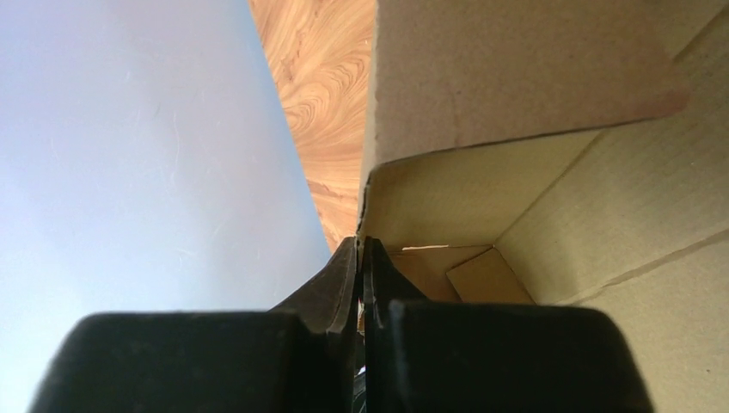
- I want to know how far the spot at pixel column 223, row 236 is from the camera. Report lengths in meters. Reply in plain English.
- The distance from the camera to the spot at pixel column 223, row 236 is 0.661 m.
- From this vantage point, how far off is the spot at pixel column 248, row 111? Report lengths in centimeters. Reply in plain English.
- The spot at pixel column 248, row 111 is at a depth of 65.3 cm.
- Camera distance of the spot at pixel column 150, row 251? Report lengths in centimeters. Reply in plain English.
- The spot at pixel column 150, row 251 is at a depth of 62.1 cm.
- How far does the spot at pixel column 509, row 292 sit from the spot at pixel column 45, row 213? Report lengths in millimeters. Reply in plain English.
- The Euclidean distance from the spot at pixel column 45, row 213 to the spot at pixel column 509, row 292 measures 669 mm.
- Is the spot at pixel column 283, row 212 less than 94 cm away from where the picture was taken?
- Yes
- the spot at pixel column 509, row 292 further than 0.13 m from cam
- Yes
